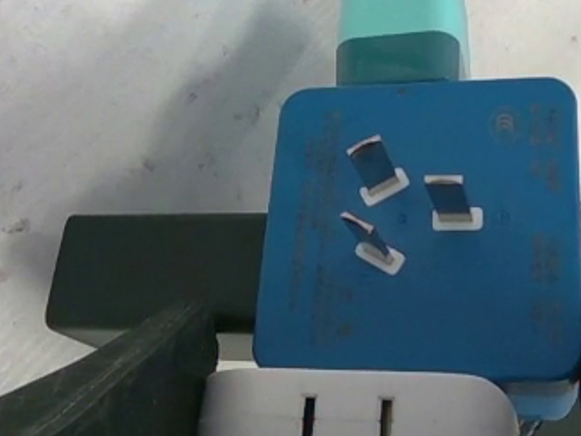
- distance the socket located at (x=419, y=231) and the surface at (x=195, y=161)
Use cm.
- 8.3 centimeters
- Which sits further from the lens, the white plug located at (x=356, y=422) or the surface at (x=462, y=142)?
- The surface at (x=462, y=142)
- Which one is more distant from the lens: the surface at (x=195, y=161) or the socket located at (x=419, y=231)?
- The surface at (x=195, y=161)
